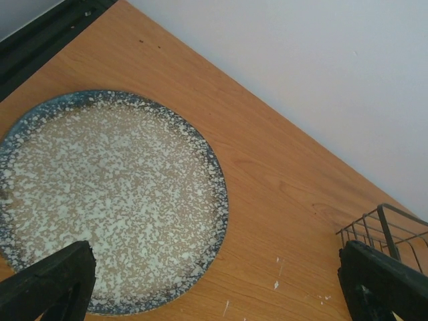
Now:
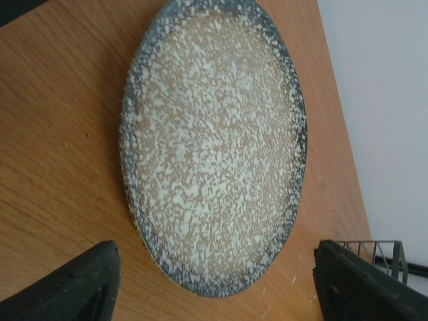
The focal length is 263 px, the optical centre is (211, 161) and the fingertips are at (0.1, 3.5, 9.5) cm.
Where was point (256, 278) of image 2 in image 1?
[184, 289]
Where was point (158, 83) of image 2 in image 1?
[25, 174]
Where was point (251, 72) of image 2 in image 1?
[126, 132]
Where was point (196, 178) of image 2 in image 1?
[86, 225]
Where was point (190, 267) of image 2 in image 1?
[94, 294]
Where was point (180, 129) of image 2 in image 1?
[57, 196]
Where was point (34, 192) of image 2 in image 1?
out of view
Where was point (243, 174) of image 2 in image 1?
[143, 207]
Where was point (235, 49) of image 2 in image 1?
[101, 125]
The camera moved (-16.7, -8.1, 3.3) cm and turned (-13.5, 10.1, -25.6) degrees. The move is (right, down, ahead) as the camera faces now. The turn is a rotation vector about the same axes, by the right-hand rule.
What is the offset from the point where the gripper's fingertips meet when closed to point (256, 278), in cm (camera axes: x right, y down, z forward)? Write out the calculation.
Same point in image 1: (184, 289)
Lens distortion: small
Corrected for the turn = (184, 289) rotated by (13.5, -10.1, 25.6) degrees = (102, 192)
Parallax in x = 102 - 256 = -154 px
Pixels from centre = 102 - 211 = -109 px
Depth = (focal length × move right - pixels from centre × move ahead) / parallax = (263 × (-16.7) - (-109) × 3.3) / (-154) = (-4392.1 - (-359.7)) / (-154) = -4032.4 / (-154) = 26.2 cm
Right of the camera = (x - centre x) × depth / focal length = (256 - 211) × 26.2 / 263 = 4.5 cm
Down from the camera = (y - centre y) × depth / focal length = (278 - 161) × 26.2 / 263 = 11.7 cm
From the fingertips = (right, down, depth) - fingertips = (4.5, 11.7, 26.2) - (0.1, 3.5, 9.5) = (4.4, 8.2, 16.7) cm
Is that point where the fingertips would close? no
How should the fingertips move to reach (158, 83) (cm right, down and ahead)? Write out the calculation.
Same point in image 1: (25, 174)
Lens distortion: small
Corrected for the turn = (25, 174) rotated by (13.5, -10.1, 25.6) degrees = (-37, -3)
Parallax in x = -37 - 158 = -195 px
Pixels from centre = -37 - 211 = -248 px
Depth = (focal length × move right - pixels from centre × move ahead) / parallax = (263 × (-16.7) - (-248) × 3.3) / (-195) = (-4392.1 - (-818.4)) / (-195) = -3573.7 / (-195) = 18.3 cm
Right of the camera = (x - centre x) × depth / focal length = (158 - 211) × 18.3 / 263 = -3.7 cm
Down from the camera = (y - centre y) × depth / focal length = (83 - 161) × 18.3 / 263 = -5.4 cm
From the fingertips = (right, down, depth) - fingertips = (-3.7, -5.4, 18.3) - (0.1, 3.5, 9.5) = (-3.8, -8.9, 8.8) cm
Is that point where the fingertips would close? no
